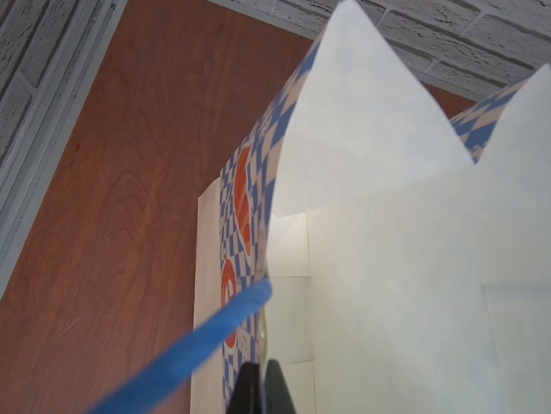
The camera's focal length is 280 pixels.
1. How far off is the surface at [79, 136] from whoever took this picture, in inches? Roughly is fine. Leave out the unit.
15
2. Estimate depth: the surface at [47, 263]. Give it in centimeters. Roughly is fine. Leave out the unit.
33
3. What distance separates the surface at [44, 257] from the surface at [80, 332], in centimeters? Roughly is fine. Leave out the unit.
10
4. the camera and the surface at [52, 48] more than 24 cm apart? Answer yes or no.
Yes
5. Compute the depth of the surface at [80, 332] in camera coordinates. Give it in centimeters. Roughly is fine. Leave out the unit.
32
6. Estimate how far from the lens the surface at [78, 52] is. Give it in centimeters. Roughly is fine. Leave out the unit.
42
